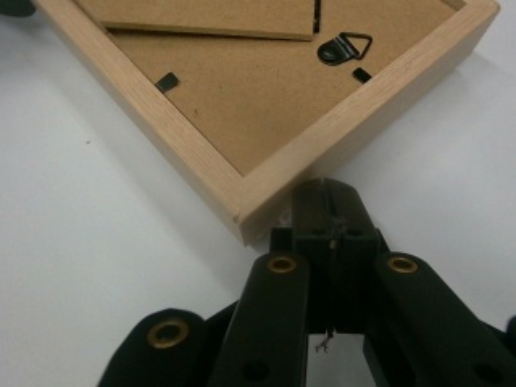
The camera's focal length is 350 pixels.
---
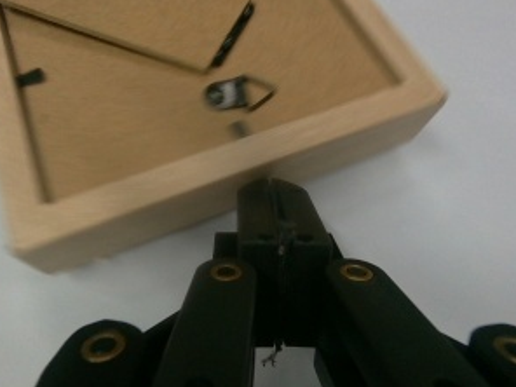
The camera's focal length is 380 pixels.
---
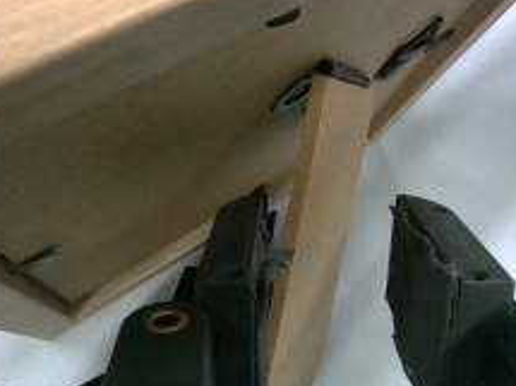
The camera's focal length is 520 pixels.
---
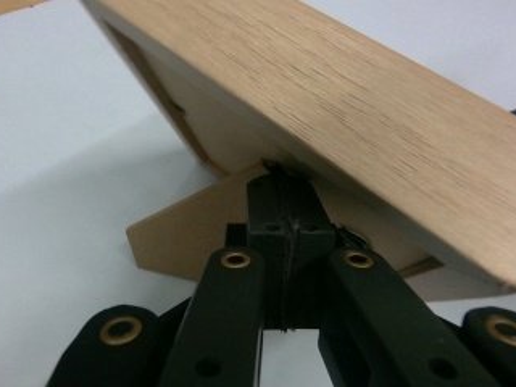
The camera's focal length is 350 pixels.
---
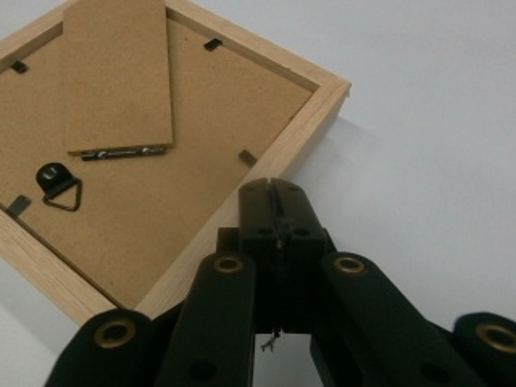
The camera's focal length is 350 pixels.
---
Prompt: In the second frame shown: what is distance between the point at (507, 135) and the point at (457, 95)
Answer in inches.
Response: 0.9

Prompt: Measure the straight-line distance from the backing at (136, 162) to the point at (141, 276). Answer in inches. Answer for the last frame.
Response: 1.5

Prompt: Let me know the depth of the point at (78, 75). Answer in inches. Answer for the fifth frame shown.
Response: 5.0

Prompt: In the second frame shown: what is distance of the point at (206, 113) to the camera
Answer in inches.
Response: 4.6

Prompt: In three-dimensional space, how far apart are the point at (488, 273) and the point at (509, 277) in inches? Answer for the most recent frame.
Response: 0.3

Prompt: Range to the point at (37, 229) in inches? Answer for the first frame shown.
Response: 4.8

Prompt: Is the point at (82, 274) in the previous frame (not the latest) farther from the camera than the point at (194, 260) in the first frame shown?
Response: Yes.

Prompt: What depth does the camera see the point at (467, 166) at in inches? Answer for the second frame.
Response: 5.5

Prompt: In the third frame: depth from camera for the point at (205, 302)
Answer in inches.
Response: 2.8

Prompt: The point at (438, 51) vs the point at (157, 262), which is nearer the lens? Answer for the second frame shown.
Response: point at (157, 262)

